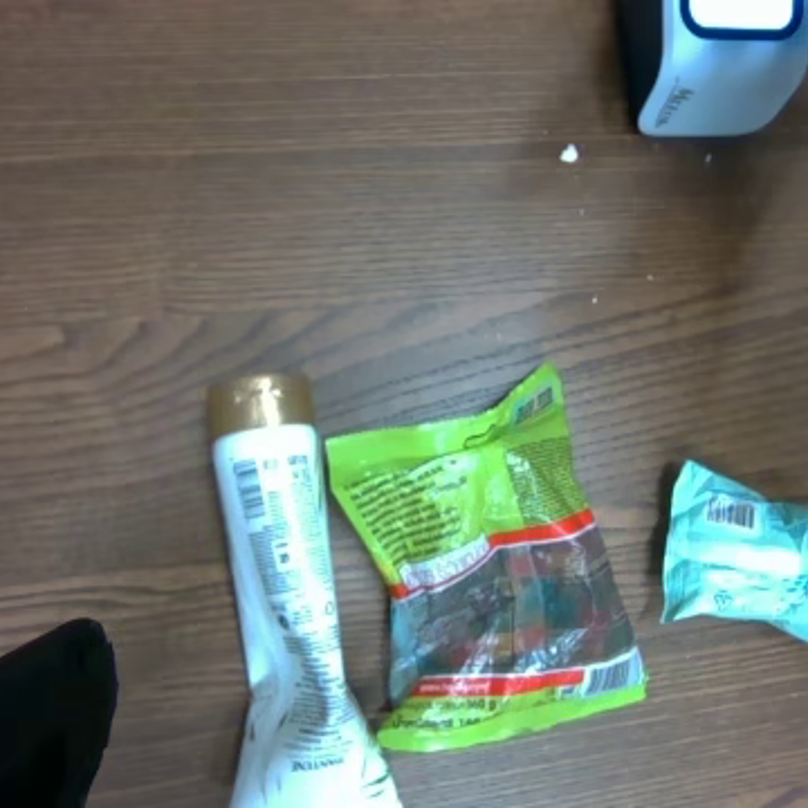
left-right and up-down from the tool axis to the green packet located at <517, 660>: Right 1.4 cm, then down 18.5 cm.
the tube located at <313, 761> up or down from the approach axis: Down.
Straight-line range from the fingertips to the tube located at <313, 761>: 25.0 cm.
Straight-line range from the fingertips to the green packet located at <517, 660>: 26.0 cm.
